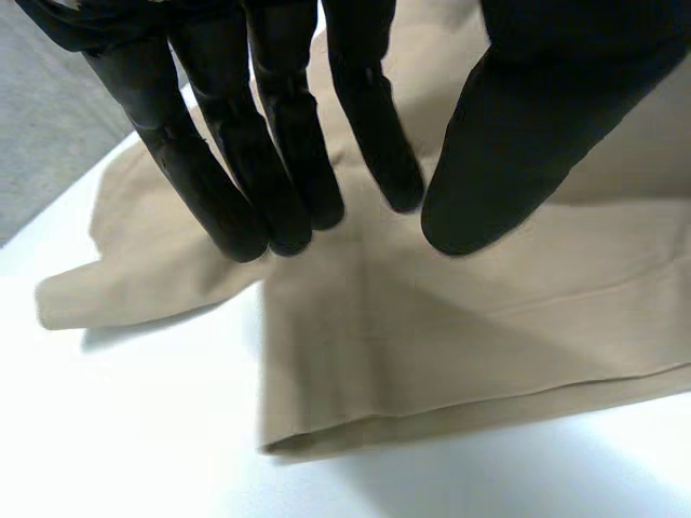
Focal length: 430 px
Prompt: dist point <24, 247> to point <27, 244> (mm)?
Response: 6 mm

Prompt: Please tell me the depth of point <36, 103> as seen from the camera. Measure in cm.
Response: 59.1 cm

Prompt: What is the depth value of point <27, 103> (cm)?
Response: 58.5 cm

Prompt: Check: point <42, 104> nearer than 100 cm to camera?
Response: yes

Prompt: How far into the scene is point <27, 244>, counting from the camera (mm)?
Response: 569 mm

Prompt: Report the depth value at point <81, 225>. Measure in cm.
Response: 53.5 cm

